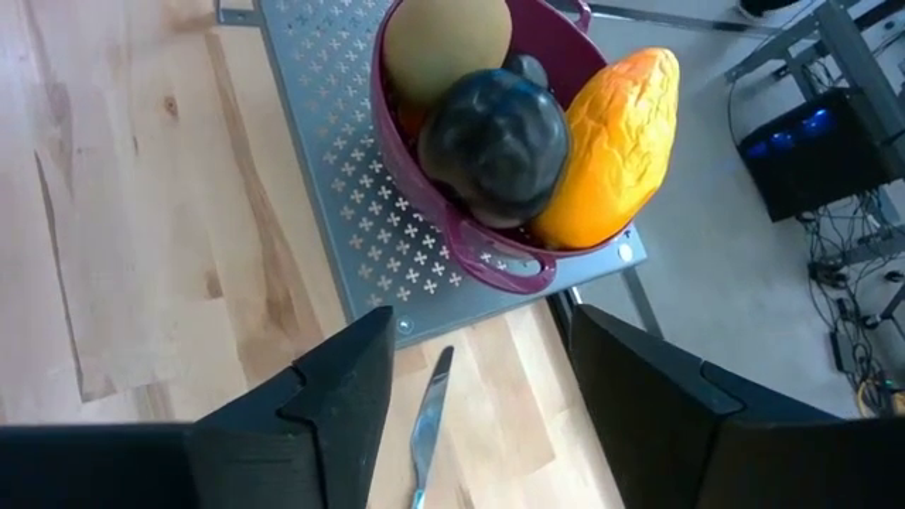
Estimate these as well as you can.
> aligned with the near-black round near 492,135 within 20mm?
No.
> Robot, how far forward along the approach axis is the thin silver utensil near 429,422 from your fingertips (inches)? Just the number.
7.6
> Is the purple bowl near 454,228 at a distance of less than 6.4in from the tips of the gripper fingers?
Yes.
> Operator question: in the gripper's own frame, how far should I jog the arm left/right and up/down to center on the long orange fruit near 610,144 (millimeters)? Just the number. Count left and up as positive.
(-55, 30)
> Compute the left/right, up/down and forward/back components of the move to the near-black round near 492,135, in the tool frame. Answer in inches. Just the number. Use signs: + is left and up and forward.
(-0.1, 1.5, 2.4)
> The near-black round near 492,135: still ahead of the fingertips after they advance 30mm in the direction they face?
Yes.
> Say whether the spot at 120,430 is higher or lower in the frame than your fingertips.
Lower.
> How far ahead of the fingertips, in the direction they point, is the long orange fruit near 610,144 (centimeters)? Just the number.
9.7
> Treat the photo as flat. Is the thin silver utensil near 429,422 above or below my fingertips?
Below.
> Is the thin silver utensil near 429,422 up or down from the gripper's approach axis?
down
